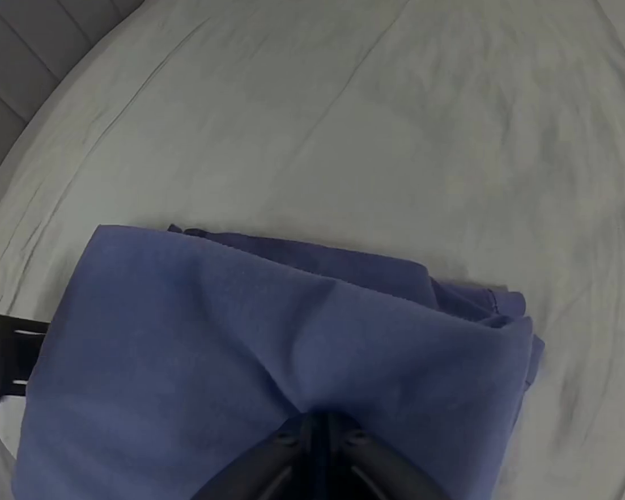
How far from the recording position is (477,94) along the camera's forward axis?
17.7 centimetres

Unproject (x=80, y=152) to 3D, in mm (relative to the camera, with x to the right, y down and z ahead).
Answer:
(-261, -118, 297)

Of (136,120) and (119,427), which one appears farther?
(136,120)

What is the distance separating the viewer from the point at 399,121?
0.592 feet

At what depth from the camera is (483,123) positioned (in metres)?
0.165

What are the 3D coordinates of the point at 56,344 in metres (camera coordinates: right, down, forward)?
(-0.140, 0.047, 0.133)

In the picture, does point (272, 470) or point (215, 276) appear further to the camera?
point (215, 276)

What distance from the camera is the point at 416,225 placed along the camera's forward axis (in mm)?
148

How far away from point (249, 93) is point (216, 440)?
0.237 m

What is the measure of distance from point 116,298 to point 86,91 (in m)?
0.485

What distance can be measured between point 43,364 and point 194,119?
20.8 cm

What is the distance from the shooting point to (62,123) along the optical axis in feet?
1.255

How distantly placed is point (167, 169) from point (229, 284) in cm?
14.2

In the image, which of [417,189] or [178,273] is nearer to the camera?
[178,273]

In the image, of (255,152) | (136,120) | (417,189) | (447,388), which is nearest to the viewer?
(447,388)

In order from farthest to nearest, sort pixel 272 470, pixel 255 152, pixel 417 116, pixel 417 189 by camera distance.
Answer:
pixel 255 152 > pixel 417 116 > pixel 417 189 > pixel 272 470

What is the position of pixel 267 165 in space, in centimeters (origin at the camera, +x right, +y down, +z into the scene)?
(-2.7, -5.1, 19.1)

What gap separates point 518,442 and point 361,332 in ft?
0.264

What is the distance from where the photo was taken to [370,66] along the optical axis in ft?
0.698

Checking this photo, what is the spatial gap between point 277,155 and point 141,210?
0.105 m

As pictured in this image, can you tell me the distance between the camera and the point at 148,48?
1.291ft

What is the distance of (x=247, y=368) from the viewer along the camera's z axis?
11.5 centimetres

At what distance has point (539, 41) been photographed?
19.2cm
